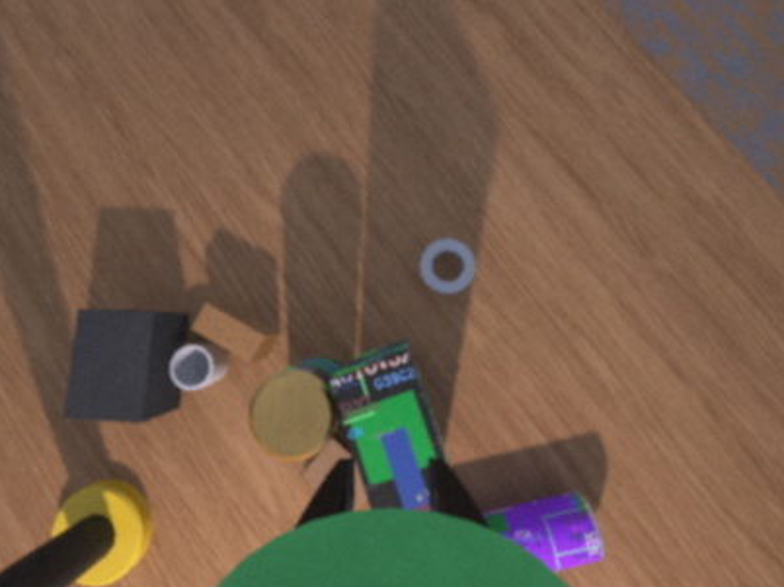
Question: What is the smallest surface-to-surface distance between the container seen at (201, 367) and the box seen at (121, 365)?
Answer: 0.3 inches

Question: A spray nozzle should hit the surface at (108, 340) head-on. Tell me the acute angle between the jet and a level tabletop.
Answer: 90°

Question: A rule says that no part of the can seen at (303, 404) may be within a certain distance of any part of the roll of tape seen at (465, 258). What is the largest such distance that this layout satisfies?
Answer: 4.6 inches

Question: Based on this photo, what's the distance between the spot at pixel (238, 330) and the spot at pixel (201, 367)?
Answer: 3.3 inches

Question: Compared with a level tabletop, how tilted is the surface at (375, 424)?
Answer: 0°

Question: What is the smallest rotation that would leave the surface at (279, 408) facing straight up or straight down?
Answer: 0°

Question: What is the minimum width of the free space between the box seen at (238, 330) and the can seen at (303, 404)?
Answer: 1.2 inches

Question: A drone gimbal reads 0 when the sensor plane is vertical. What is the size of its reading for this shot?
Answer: 87°

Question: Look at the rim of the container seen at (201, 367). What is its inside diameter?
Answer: 1.4 inches

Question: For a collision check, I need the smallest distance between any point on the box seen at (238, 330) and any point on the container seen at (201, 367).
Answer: 0.5 inches

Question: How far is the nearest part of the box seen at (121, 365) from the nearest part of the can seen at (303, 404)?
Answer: 4.4 inches

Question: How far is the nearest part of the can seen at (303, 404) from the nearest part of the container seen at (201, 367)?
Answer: 2.6 inches

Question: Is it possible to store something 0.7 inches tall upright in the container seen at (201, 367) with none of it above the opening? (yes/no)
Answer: yes

